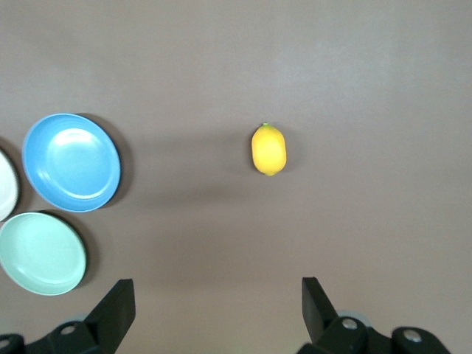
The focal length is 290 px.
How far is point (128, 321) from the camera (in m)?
0.143
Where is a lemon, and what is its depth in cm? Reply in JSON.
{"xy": [269, 154], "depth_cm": 47.4}
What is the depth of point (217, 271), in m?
0.604
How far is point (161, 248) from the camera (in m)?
0.604
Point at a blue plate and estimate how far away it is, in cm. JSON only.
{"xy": [71, 160], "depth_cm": 56.9}
